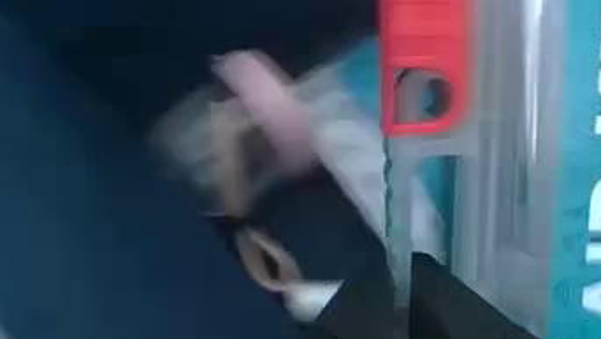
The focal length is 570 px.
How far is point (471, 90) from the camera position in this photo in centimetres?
9.8

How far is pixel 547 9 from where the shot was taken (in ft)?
0.318

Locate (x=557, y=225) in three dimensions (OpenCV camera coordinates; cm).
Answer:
(4.9, 1.1, 10.5)

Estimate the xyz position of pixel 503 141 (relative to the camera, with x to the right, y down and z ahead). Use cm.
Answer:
(3.7, -0.5, 10.1)

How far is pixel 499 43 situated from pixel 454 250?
3.8cm

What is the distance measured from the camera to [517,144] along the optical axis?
0.102 m

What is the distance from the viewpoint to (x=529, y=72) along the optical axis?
99mm

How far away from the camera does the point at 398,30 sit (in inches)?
3.72

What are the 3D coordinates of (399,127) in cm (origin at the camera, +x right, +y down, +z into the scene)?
(1.7, -0.7, 9.9)

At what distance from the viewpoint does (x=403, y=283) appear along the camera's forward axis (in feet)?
0.295

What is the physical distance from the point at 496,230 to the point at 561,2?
42 mm

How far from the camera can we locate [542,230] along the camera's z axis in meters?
0.105

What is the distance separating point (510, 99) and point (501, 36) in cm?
1.1

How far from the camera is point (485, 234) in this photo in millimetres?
104

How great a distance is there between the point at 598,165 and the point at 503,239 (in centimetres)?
2.2

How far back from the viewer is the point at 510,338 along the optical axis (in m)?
0.069

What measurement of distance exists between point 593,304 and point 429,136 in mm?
48
